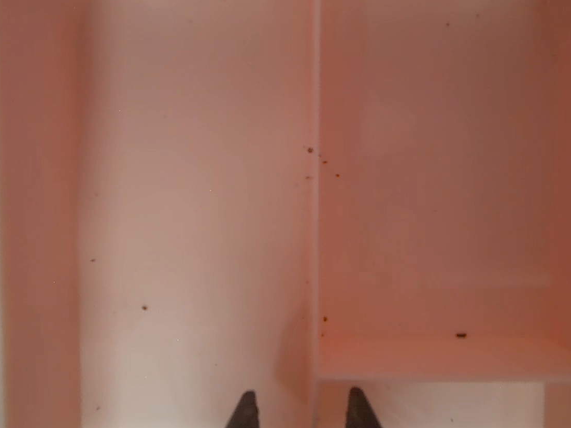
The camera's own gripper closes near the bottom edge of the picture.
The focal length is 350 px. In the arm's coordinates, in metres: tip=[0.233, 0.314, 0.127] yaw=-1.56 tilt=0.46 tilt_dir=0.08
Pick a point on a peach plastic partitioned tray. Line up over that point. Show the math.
Peach plastic partitioned tray: at (321, 156)
Going straight down, the gripper lands at: (303, 385)
Offset right in the picture ≈ 0.005 m
Offset up in the picture ≈ 0.067 m
Picture right, in the arm's axes = (cos(yaw), sin(yaw)) = (cos(-1.56), sin(-1.56)) = (0.011, -1.000)
Picture up, in the arm's axes = (-sin(yaw), cos(yaw)) = (1.000, 0.011)
Move = offset right · picture right + offset up · picture up = 0.005 · (0.011, -1.000) + 0.067 · (1.000, 0.011) = (0.067, -0.004) m
Target = tip + move = (0.233, 0.314) + (0.067, -0.004) = (0.300, 0.310) m
Distance to move = √(0.067² + (-0.004)²) = 0.067 m
Lined up already (within 0.02 m)? 0.067 ≥ 0.02, so no
